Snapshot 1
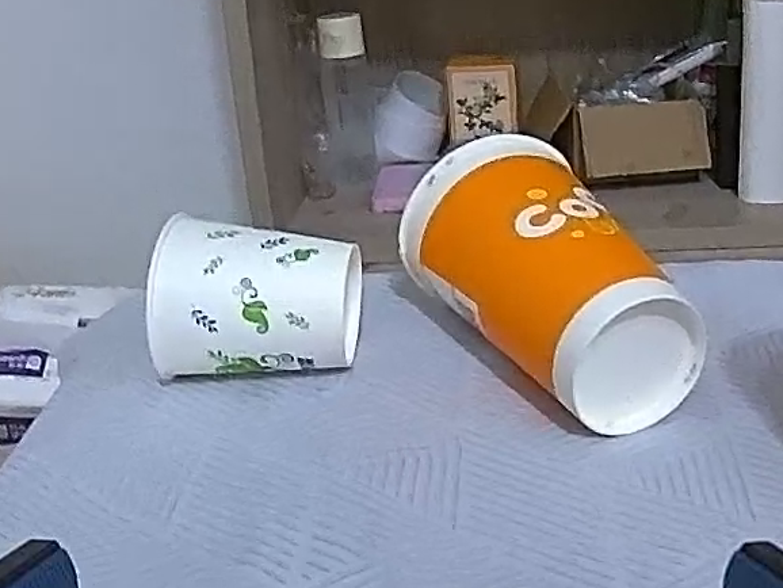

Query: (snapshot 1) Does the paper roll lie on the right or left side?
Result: right
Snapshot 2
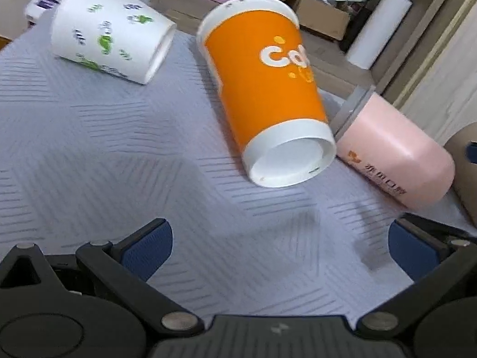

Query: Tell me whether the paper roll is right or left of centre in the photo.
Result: right
